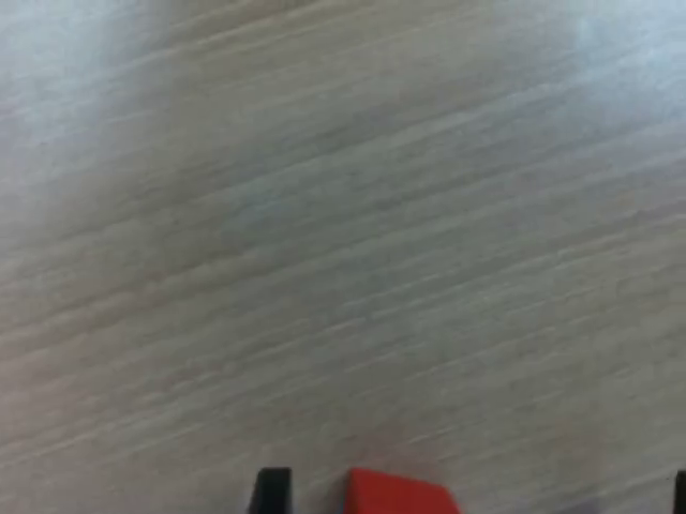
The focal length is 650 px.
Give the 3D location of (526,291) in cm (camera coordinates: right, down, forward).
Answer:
(4.8, 0.8, 16.9)

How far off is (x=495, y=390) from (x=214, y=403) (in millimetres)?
72

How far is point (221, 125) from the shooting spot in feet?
0.542

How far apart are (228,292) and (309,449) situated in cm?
4.5

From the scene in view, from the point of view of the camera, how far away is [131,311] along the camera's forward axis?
0.165m

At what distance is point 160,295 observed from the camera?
166 mm

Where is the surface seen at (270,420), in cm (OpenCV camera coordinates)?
(-1.8, 4.1, 16.7)

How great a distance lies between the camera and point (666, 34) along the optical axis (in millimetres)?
169

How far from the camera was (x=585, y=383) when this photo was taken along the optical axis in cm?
17.0

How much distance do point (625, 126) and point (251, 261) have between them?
0.333 feet

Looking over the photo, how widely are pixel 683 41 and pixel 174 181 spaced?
0.135 metres

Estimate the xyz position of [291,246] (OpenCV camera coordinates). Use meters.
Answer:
(-0.013, -0.003, 0.166)

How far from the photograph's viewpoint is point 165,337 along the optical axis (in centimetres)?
16.6

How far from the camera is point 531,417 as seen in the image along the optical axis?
0.169 m

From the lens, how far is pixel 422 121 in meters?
0.167

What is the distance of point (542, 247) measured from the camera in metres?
0.169

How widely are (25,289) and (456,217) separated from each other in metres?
0.110
